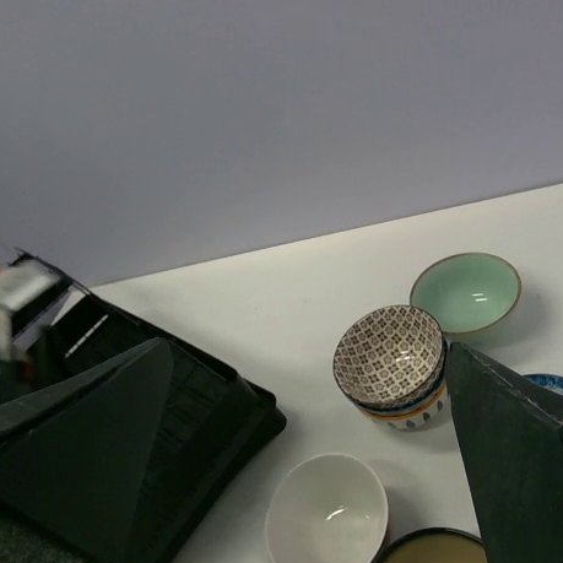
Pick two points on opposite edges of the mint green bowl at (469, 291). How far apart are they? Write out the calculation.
Actual size ≈ 9.9 cm
Edges: (436, 264), (502, 318)
Size in pixels = sqrt((502 - 436)^2 + (318 - 264)^2) = 85 px
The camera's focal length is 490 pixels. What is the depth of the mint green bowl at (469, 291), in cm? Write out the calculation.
Depth = focal length * actual size / size in pixels = 490 * 9.9 / 85 = 57.1 cm
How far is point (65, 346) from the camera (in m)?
0.768
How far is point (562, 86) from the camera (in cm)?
57.7
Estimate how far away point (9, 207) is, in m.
0.862
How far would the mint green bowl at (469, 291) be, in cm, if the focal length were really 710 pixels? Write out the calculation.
Depth = focal length * actual size / size in pixels = 710 * 9.9 / 85 = 82.7 cm
